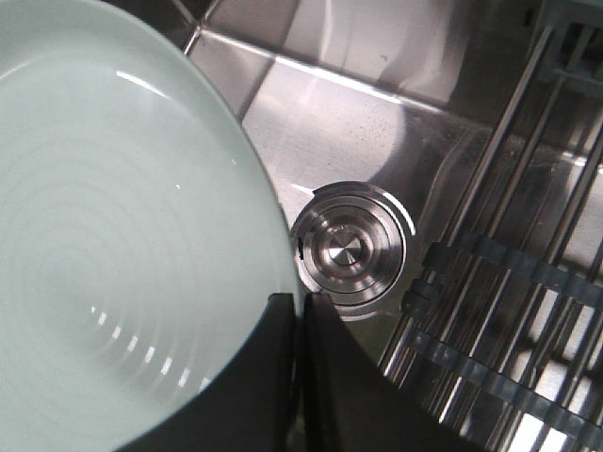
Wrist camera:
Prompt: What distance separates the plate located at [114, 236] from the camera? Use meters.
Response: ~0.166 meters

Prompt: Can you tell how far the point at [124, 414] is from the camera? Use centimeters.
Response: ~16.6 centimeters

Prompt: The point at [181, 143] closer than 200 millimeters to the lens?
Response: yes

